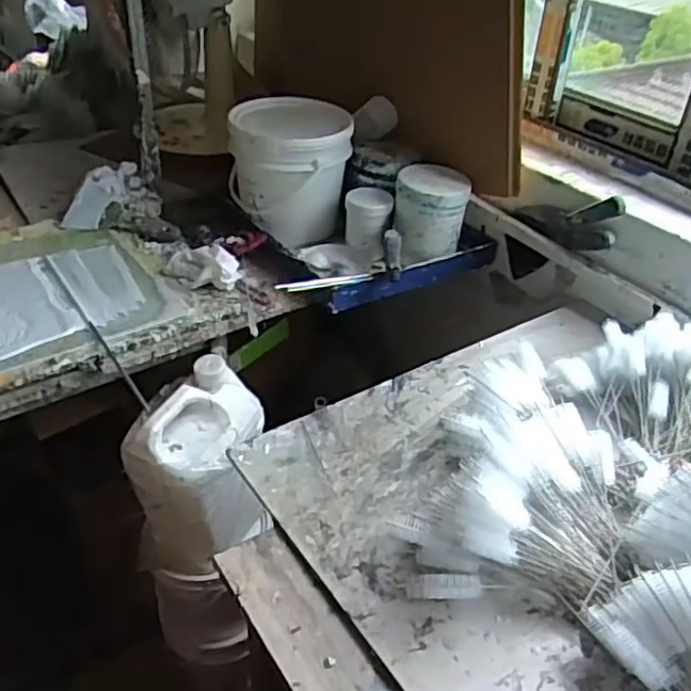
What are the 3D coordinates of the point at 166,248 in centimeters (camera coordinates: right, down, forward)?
(-27.7, -14.9, 105.8)

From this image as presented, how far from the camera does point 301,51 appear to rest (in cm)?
124.3

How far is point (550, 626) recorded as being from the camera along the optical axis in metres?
0.59

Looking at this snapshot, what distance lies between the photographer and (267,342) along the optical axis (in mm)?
1174

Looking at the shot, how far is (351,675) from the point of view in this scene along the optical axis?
1.833 feet

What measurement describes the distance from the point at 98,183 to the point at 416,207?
0.52 metres

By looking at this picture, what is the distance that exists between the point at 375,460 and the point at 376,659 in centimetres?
21.7

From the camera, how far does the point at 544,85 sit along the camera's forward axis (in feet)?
3.27

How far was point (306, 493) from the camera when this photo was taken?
69.2 centimetres

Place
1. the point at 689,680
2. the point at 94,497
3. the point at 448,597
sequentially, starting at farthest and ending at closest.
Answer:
the point at 94,497
the point at 448,597
the point at 689,680

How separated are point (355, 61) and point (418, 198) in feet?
1.03

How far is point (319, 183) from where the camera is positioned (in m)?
1.05

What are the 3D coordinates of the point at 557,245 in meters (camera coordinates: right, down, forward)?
(0.303, -0.143, 0.977)

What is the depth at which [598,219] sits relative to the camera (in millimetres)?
909

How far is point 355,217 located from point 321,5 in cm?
39.8

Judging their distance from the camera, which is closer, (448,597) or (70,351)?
(448,597)

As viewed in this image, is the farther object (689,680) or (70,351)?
(70,351)

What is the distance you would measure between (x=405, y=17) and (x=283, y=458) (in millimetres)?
707

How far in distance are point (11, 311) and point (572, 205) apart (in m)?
0.76

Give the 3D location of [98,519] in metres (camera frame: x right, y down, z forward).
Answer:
(-0.424, 0.299, 1.174)

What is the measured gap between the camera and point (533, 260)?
3.384 feet

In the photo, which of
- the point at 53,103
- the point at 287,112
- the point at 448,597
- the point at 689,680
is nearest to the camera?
the point at 689,680
